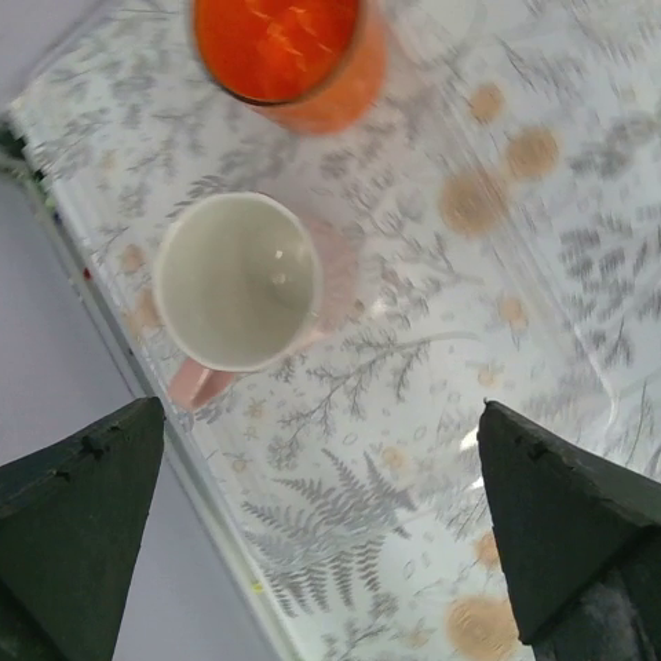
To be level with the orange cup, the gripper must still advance 202 mm.
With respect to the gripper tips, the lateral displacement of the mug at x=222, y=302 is 53 mm left.
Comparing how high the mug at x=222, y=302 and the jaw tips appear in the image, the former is higher.
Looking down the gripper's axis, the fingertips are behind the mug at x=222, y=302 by 135 mm.
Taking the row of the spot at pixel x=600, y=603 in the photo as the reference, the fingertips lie above it.
